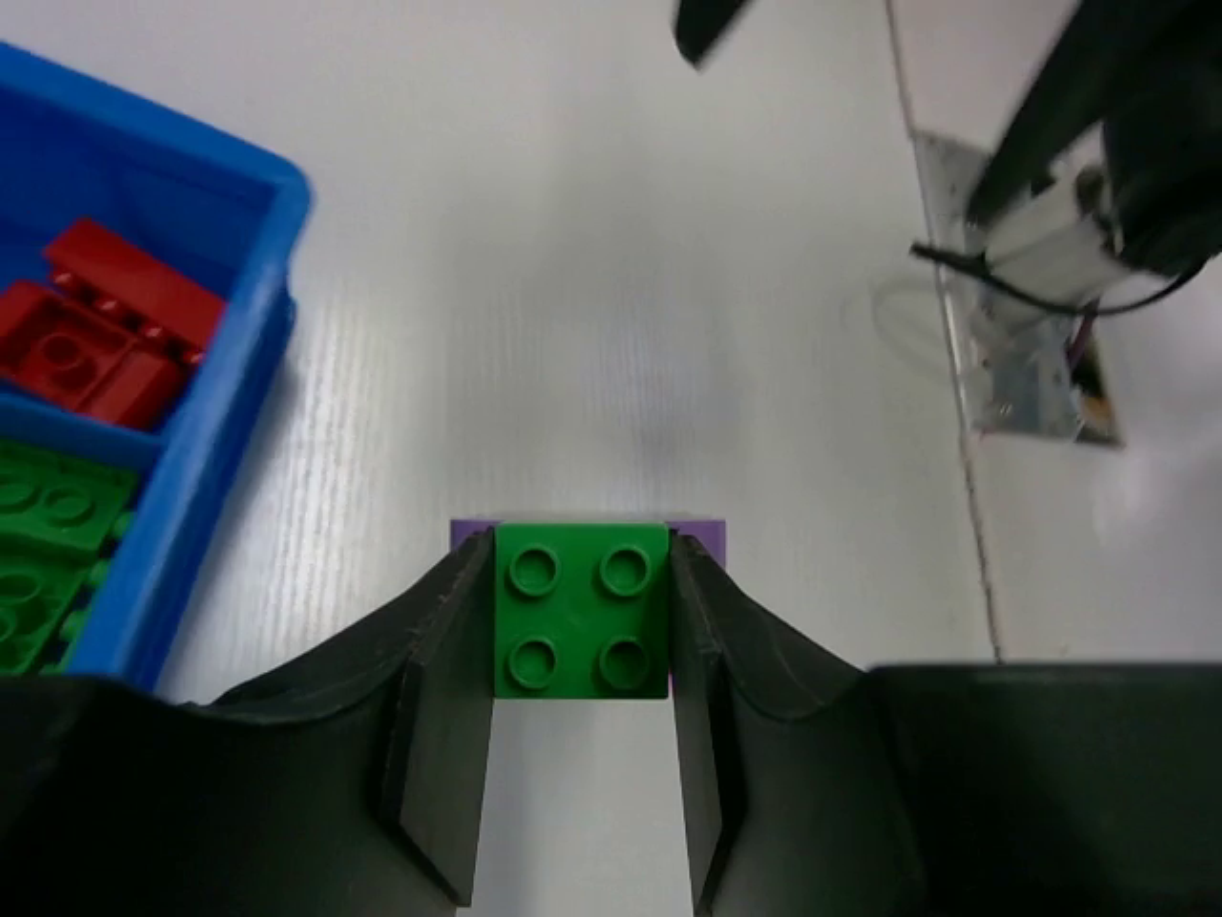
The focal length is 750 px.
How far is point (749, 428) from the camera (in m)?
0.37
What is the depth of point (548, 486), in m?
0.32
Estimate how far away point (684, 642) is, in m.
0.11
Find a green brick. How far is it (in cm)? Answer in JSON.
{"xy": [583, 587], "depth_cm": 13.2}
